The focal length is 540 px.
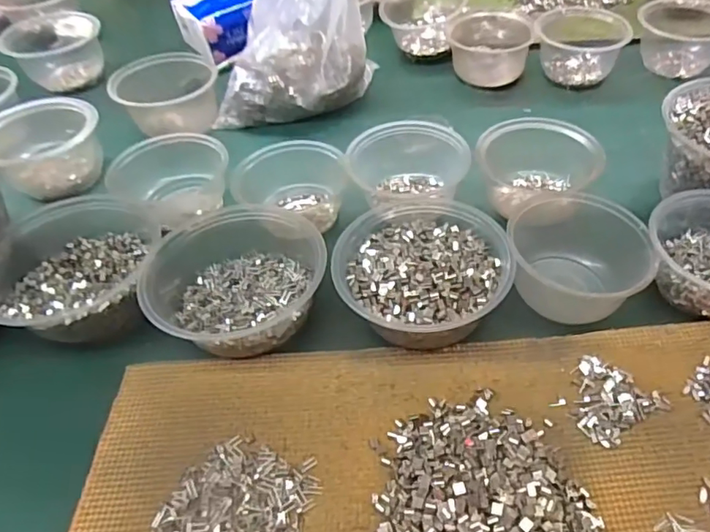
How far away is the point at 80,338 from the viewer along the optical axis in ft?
1.490

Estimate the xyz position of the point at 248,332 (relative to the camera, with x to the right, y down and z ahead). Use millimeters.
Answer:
(-75, 48, 404)

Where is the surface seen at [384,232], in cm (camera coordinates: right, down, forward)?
(2.6, -2.7, 44.5)

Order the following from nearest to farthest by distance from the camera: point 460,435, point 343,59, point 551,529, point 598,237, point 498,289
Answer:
point 551,529 < point 460,435 < point 498,289 < point 598,237 < point 343,59

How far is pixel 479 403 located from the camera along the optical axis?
0.375 meters

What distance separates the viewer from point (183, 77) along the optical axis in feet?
2.306

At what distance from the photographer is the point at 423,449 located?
0.347 meters

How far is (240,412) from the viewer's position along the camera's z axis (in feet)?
1.296

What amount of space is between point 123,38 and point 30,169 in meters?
1.468

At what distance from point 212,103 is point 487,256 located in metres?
0.428

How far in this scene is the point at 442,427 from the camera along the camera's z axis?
0.357 m

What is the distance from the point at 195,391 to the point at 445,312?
191 millimetres

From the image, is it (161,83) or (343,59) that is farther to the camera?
(161,83)

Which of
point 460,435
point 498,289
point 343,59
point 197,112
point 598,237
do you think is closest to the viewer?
point 460,435

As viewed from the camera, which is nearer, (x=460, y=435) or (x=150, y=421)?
(x=460, y=435)

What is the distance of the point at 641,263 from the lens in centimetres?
41.1

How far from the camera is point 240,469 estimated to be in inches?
14.15

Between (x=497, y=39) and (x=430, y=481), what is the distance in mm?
616

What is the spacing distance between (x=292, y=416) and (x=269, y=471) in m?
0.043

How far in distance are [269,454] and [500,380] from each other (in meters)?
0.170

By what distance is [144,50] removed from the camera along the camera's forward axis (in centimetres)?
190.0

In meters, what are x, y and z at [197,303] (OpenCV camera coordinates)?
(-0.122, 0.030, 0.446)

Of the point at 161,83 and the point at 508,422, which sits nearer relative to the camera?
the point at 508,422
